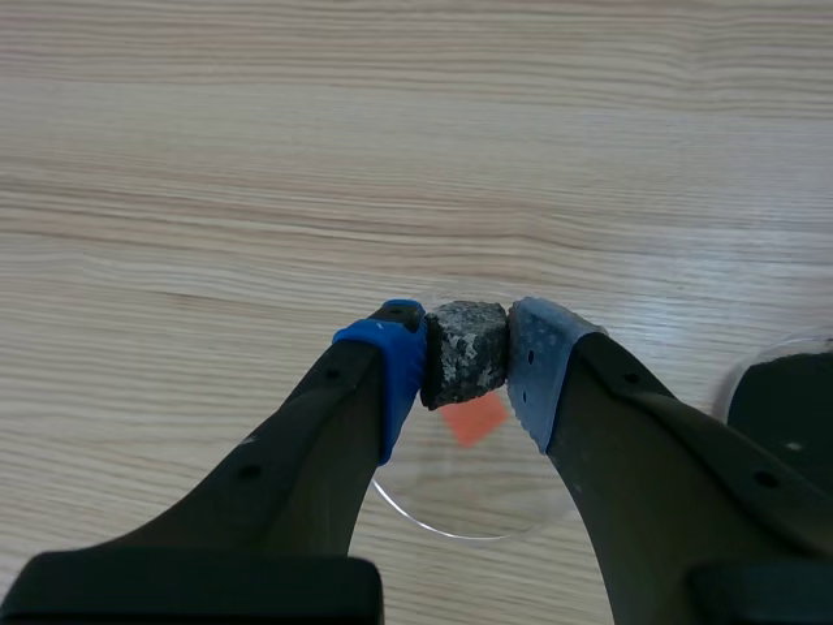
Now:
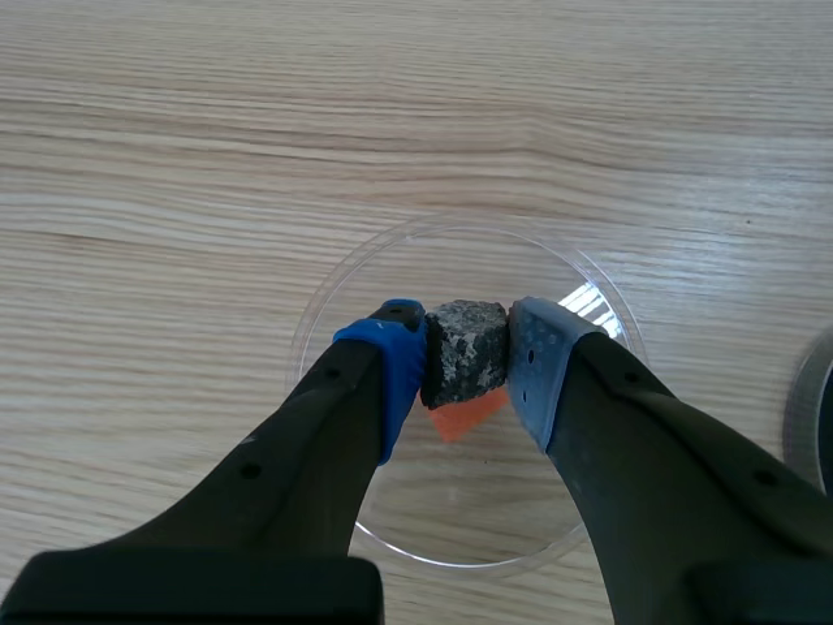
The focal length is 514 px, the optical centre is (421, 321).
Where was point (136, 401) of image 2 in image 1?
[228, 418]
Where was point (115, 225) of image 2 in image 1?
[213, 287]
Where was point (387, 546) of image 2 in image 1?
[419, 524]
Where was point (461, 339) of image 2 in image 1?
moved
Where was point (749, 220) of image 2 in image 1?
[680, 287]
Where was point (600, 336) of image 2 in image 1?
on the gripper
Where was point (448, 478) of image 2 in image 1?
[464, 474]
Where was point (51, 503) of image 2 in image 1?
[163, 494]
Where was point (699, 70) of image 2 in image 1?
[643, 180]
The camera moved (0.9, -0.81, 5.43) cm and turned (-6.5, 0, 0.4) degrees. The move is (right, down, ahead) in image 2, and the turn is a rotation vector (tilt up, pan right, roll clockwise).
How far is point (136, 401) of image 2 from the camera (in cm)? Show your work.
In image 1: (228, 418)
Lens distortion: small
With the camera's turn undone = (228, 418) rotated by (6.5, 0, -0.4) degrees = (231, 360)
Parallax in x = 231 − 136 = 95 px
Pixels from centre = 231 − 421 = -190 px
Depth = (focal length × move right − pixels from centre × move ahead) ÷ parallax = (514 × 0.9 − (-190) × 5.43) ÷ 95 = (462.6 − (-1031.7)) ÷ 95 = 1494.3 ÷ 95 = 15.7 cm
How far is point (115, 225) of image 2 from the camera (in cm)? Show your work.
In image 1: (213, 287)
Lens distortion: small
With the camera's turn undone = (213, 287) rotated by (6.5, 0, -0.4) degrees = (210, 229)
Parallax in x = 210 − 115 = 95 px
Pixels from centre = 210 − 421 = -211 px
Depth = (focal length × move right − pixels from centre × move ahead) ÷ parallax = (514 × 0.9 − (-211) × 5.43) ÷ 95 = (462.6 − (-1145.73)) ÷ 95 = 1608.33 ÷ 95 = 16.9 cm
